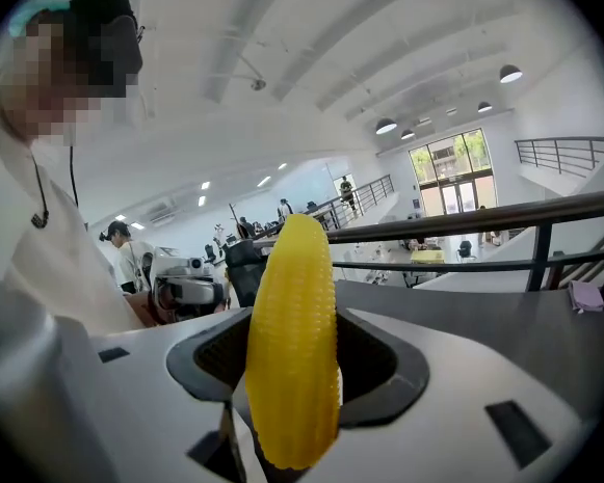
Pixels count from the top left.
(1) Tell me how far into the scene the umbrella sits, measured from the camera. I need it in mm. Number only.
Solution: Umbrella not found
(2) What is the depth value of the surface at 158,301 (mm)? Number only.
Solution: 179
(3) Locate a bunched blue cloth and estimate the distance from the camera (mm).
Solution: No bunched blue cloth in this image
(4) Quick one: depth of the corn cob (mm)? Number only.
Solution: 82
